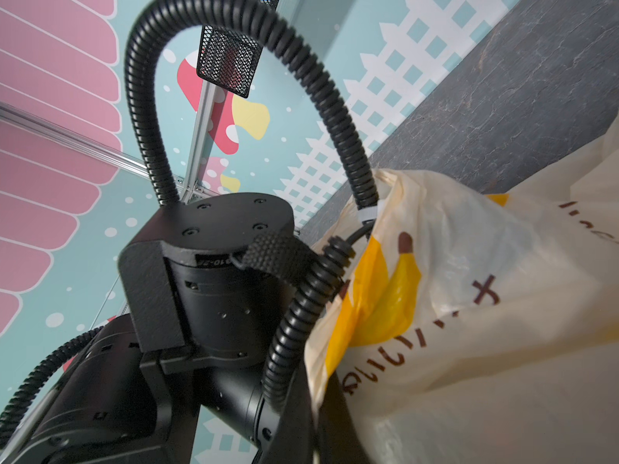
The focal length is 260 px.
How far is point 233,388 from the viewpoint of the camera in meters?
0.140

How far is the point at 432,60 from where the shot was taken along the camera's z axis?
515 mm

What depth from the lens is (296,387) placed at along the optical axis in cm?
7.7

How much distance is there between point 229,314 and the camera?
0.106 meters

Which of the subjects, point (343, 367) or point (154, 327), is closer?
point (343, 367)

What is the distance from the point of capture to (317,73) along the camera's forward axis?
0.271 feet

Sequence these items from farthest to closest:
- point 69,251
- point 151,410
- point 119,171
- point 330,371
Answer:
point 119,171
point 69,251
point 151,410
point 330,371

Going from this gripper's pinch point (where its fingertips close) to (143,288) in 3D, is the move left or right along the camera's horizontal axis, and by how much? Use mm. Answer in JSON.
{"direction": "left", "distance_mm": 67}

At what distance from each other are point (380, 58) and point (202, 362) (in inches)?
23.52

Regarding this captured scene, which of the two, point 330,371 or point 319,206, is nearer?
point 330,371

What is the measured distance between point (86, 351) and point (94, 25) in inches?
27.34

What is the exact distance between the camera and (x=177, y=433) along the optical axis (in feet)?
0.412

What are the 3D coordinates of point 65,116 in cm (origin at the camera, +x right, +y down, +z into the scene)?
(-68.3, -30.6, 74.1)

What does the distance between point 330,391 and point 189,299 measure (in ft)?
0.211

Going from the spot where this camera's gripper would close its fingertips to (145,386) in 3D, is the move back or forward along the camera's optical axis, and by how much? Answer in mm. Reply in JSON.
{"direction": "forward", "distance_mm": 39}

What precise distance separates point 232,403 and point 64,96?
916 mm

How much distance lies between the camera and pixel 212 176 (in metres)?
0.871

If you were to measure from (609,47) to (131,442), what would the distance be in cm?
50.6

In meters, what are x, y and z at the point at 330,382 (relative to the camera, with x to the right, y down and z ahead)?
(0.006, 0.041, 0.077)

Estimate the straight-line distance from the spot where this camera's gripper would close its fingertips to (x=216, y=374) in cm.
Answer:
7.6

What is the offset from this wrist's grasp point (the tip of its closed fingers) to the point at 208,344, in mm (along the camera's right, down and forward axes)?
(-45, -2, 20)

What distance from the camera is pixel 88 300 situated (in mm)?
666

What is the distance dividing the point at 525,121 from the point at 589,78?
0.064 m

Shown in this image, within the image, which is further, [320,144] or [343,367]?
[320,144]

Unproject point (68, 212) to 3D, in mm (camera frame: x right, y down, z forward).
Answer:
(-647, -51, 718)

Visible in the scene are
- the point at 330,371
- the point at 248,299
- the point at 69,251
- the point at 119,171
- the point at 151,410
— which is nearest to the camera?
the point at 330,371

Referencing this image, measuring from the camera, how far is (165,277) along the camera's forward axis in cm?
10.4
